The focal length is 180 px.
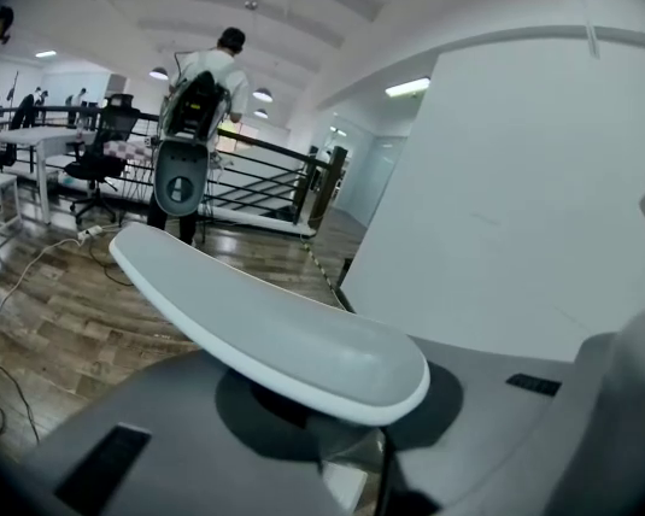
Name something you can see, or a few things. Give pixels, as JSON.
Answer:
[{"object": "backpack", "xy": [194, 111]}]

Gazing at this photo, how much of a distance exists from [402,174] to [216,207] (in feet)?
6.58

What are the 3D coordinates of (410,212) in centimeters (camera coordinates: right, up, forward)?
(51.0, 25.6, 96.1)

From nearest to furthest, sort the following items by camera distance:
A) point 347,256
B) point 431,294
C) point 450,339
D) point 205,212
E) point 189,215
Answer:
point 450,339 → point 431,294 → point 189,215 → point 205,212 → point 347,256

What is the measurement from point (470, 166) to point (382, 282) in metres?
0.81

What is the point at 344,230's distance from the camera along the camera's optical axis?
3.31 m

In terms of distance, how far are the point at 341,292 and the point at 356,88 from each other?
2542 mm

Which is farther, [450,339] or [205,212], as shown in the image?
[205,212]

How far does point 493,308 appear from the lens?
0.53m

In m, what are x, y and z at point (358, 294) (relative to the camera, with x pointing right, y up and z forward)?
(0.260, -0.271, 1.306)

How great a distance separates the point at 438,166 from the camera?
799 millimetres

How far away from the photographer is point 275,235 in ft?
7.07

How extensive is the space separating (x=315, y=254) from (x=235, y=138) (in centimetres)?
153.7

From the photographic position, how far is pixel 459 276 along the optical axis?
679 mm

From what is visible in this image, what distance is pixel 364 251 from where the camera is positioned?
130.8cm

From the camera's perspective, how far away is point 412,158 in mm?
957

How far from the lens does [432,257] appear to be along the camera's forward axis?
0.82 metres

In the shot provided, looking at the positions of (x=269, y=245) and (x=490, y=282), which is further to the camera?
(x=269, y=245)
